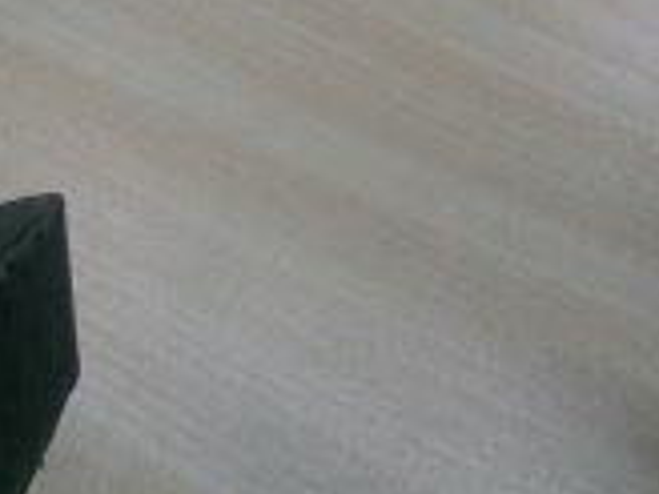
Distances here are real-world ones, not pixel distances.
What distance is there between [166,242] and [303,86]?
0.126 feet

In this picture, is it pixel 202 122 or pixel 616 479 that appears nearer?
pixel 616 479

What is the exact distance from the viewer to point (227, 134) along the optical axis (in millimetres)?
150

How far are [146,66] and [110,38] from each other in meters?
0.011

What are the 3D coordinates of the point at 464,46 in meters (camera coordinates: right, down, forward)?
(0.024, -0.037, 0.157)

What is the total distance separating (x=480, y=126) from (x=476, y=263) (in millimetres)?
27

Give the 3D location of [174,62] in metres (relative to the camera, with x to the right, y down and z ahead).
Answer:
(-0.029, -0.035, 0.160)

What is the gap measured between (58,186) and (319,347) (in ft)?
0.177

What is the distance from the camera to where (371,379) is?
12.6 centimetres

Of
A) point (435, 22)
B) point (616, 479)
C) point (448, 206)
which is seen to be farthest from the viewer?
point (435, 22)

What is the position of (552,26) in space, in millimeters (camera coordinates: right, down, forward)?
(41, -41, 158)

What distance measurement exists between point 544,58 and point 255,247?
6.2 centimetres

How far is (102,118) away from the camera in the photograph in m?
0.154

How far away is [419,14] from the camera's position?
162 millimetres

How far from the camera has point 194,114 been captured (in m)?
0.153

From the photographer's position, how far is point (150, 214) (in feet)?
0.469

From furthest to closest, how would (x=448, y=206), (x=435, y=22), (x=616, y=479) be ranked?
(x=435, y=22), (x=448, y=206), (x=616, y=479)

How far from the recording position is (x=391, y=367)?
0.415ft

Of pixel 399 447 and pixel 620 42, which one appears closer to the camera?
pixel 399 447

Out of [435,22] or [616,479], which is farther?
[435,22]

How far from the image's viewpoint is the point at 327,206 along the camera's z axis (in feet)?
0.464

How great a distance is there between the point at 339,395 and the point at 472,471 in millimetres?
21

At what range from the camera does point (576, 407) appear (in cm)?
12.2
